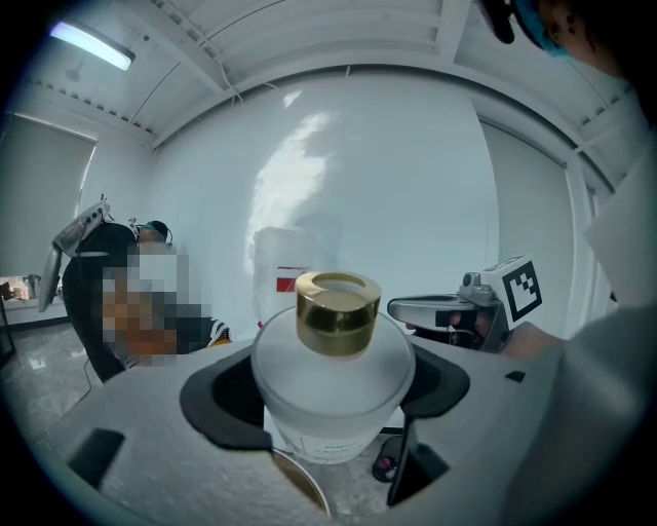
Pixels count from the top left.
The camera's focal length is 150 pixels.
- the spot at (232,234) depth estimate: 39.3 inches
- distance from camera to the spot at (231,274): 39.3 inches
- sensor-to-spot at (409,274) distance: 29.0 inches
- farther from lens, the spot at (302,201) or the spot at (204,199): The spot at (204,199)
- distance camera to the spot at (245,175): 38.5 inches
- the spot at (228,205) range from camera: 39.9 inches
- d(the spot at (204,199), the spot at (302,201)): 37.4 inches
